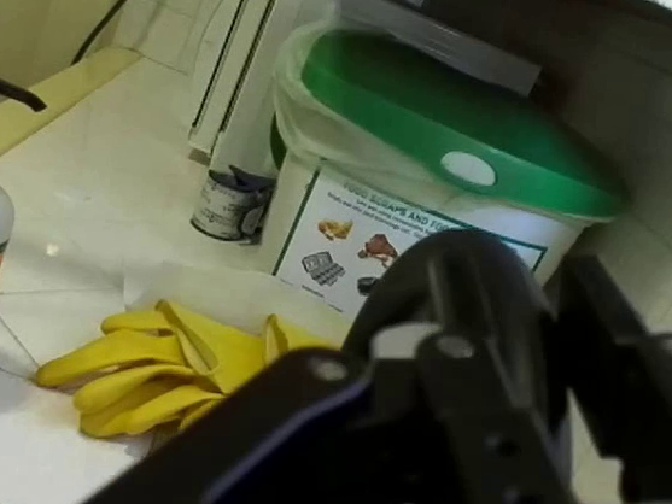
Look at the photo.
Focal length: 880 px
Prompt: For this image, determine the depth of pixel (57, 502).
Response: approx. 45.4 cm

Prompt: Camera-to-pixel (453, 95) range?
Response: approx. 68.8 cm

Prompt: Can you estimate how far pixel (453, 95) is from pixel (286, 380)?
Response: approx. 59.5 cm

